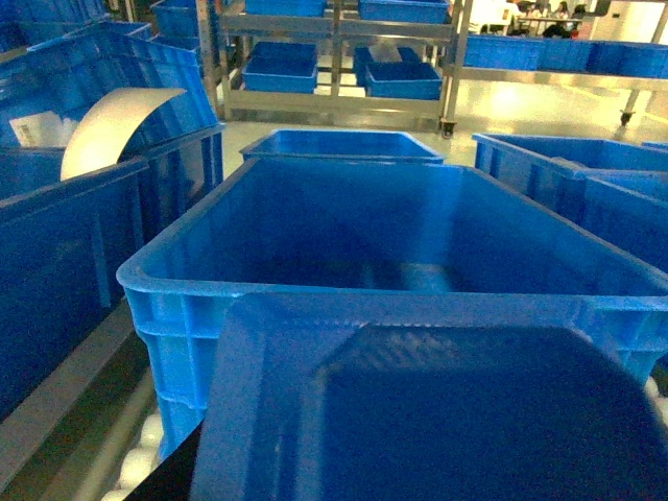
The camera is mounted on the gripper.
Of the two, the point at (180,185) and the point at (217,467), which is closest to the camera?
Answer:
The point at (217,467), by the look of it.
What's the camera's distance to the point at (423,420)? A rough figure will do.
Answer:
About 8cm.
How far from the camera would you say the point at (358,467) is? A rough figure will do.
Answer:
The point at (358,467) sits about 7cm away.
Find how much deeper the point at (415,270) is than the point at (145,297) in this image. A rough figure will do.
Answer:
41cm behind.
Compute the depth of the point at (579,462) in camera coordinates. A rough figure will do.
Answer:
Somewhere near 7cm.
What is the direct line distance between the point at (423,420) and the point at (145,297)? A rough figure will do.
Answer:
The distance is about 18cm.
